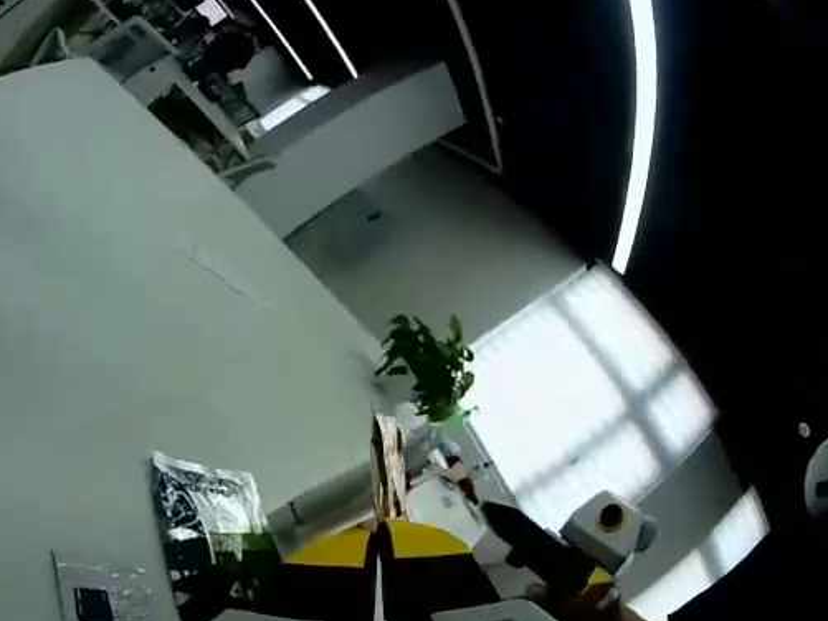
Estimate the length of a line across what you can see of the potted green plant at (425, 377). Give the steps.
True size: about 31.3 cm
Edge pixels: (424, 415), (427, 326)
Size in the image = sqrt((427 - 424)^2 + (415 - 326)^2) = 89 px
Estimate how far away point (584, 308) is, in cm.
243.9
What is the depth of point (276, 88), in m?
4.275
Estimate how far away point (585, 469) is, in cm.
205.6
